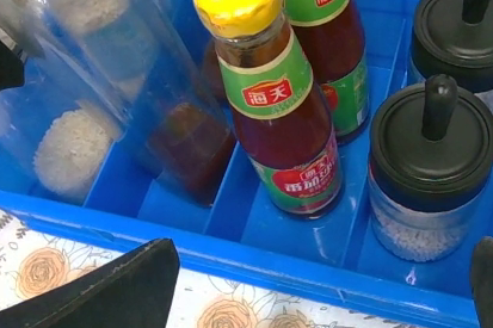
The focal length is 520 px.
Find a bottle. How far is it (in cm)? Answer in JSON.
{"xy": [285, 132], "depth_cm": 25.3}
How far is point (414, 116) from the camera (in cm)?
25.1
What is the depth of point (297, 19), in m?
0.257
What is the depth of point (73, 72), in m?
0.226
